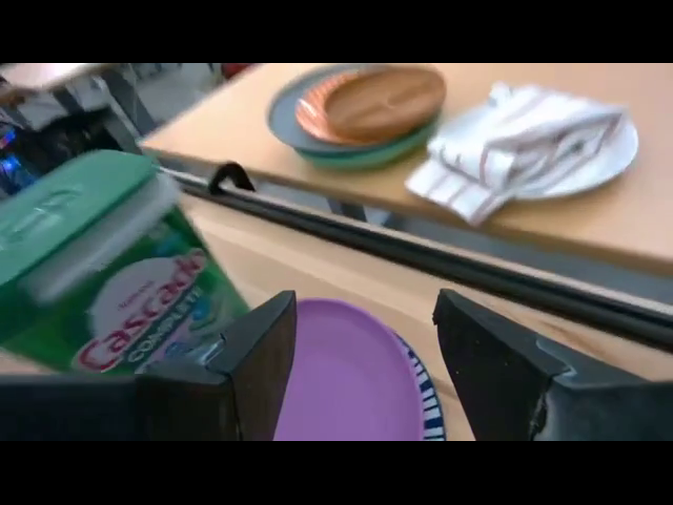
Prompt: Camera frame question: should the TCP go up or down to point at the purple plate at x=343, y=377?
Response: down

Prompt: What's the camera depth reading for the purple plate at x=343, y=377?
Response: 28.4 centimeters

